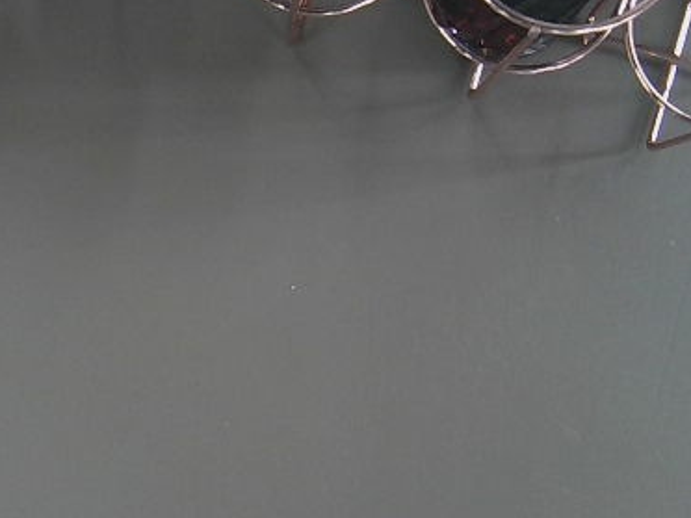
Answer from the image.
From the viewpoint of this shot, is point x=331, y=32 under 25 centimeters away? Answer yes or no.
No
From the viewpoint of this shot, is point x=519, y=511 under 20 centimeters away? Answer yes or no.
No
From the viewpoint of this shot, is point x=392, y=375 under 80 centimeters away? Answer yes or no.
Yes
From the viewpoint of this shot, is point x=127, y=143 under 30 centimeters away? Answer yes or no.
No
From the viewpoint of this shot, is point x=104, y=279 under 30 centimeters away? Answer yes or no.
No
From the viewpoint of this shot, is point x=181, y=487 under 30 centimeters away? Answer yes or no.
No
